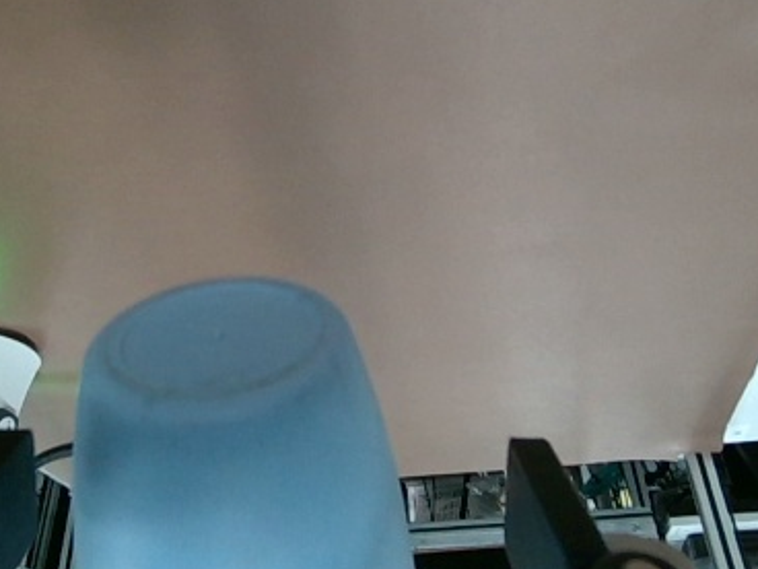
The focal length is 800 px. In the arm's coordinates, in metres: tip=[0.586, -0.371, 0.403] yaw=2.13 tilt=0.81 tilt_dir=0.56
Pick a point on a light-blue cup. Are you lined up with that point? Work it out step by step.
Light-blue cup: at (239, 499)
Spot straight below the gripper: (271, 480)
Gap right in the picture ≈ -0.006 m
Gap up in the picture ≈ 0.004 m
Picture right, in the arm's axes = (cos(yaw), sin(yaw)) = (cos(2.13), sin(2.13)) = (-0.531, 0.848)
Picture up, in the arm's axes = (-sin(yaw), cos(yaw)) = (-0.848, -0.531)
Move = gap right * picture right + gap up * picture up = -0.006 * (-0.531, 0.848) + 0.004 * (-0.848, -0.531) = (0.000, -0.007) m
New position = tip + move = (0.586, -0.371) + (0.000, -0.007) = (0.586, -0.378) m
Distance to move = sqrt(0.000^2 + (-0.007)^2) = 0.007 m
Lined up (within 0.02 m)? 0.007 < 0.02, so yes
